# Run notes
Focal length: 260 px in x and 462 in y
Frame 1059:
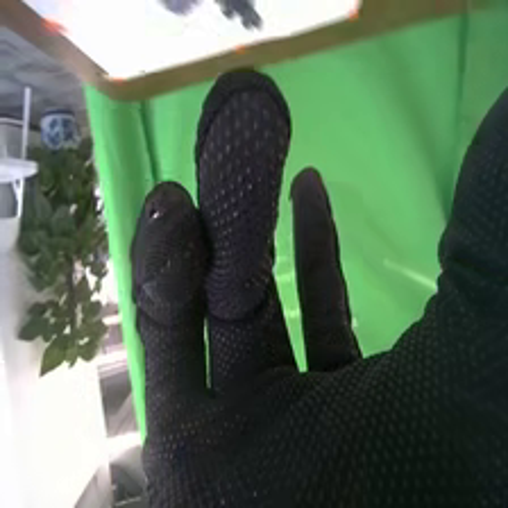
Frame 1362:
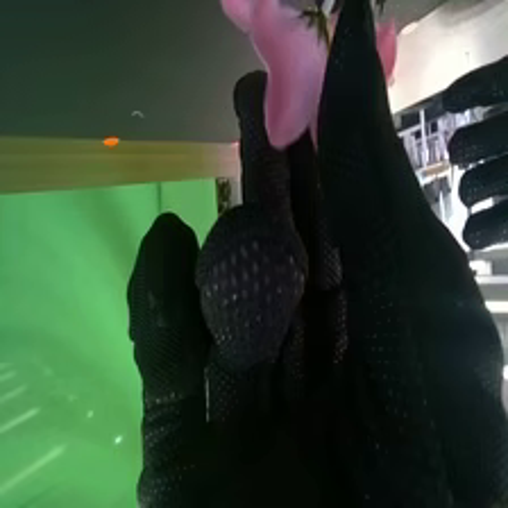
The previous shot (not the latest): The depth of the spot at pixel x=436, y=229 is 105 cm.
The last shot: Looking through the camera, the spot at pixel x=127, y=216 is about 102 cm away.
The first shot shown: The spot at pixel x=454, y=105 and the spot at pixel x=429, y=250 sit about 35 cm from each other.
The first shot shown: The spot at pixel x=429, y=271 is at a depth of 105 cm.
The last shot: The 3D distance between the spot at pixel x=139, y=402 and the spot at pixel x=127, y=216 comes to 42 cm.
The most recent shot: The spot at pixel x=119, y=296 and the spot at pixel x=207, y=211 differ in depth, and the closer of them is the spot at pixel x=119, y=296.
